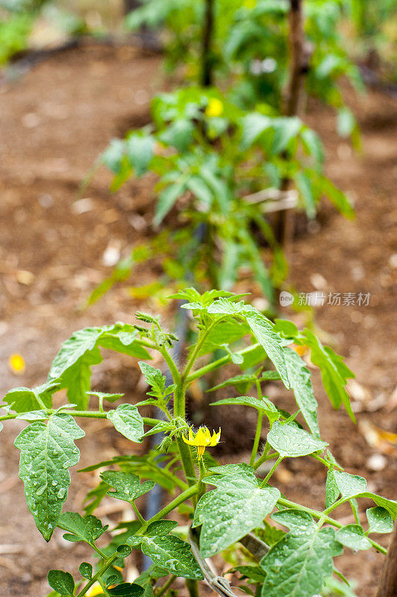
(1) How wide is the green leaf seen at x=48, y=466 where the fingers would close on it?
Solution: 3.1 cm.
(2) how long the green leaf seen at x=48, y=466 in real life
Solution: 7.0 cm.
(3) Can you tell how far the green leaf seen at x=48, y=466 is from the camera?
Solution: 45.8 cm.
